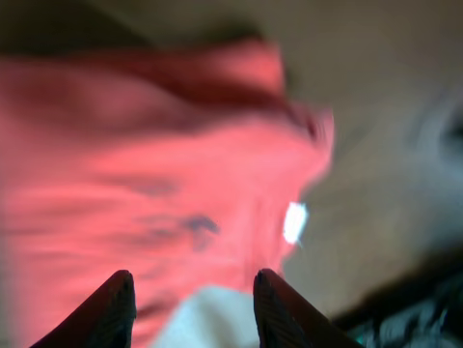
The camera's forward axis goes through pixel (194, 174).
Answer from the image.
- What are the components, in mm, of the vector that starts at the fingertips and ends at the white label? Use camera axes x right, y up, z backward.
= [93, -10, -191]
